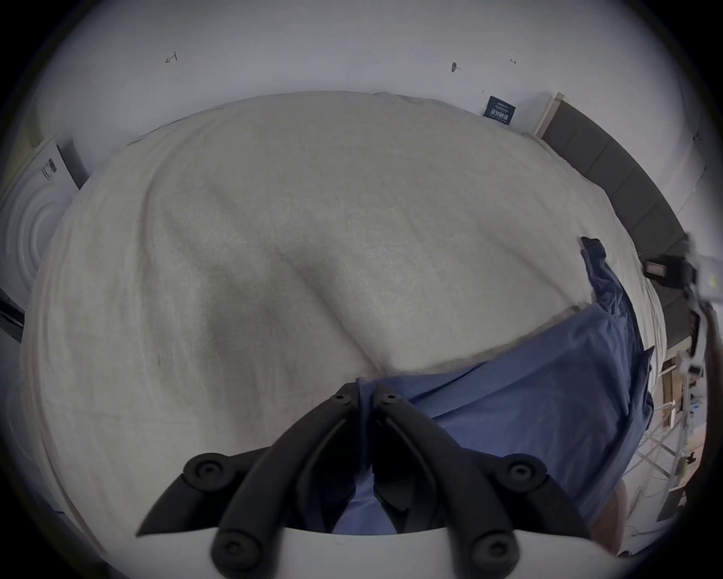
**Check if the point at (480,285) is closer to camera than the point at (261,169).
(A) Yes (B) No**
A

**How far is the point at (351,123) located from the point at (350,149)?
(A) 203 millimeters (B) 131 millimeters**
B

**What's the as-the-crow-flies distance from the point at (243,402) to the point at (261,169)?
(A) 266 millimeters (B) 152 millimeters**
A

**How far apart, point to point, are the point at (480,285) and the point at (442,275)?
(A) 31 millimeters (B) 46 millimeters**
B

**Looking at this photo, what's the depth of the point at (350,149)?
(A) 169 millimeters (B) 454 millimeters (C) 103 millimeters (D) 277 millimeters**
D

**The point at (351,123) closer than the point at (243,402)?
(A) No (B) Yes**
A

**So how far away from us is the point at (442,275) in this picture?
(A) 194 millimeters (B) 103 millimeters (C) 366 millimeters (D) 691 millimeters**
A

**Estimate how far from the lens the point at (291,435) is.
(A) 61 millimeters (B) 30 millimeters**
A

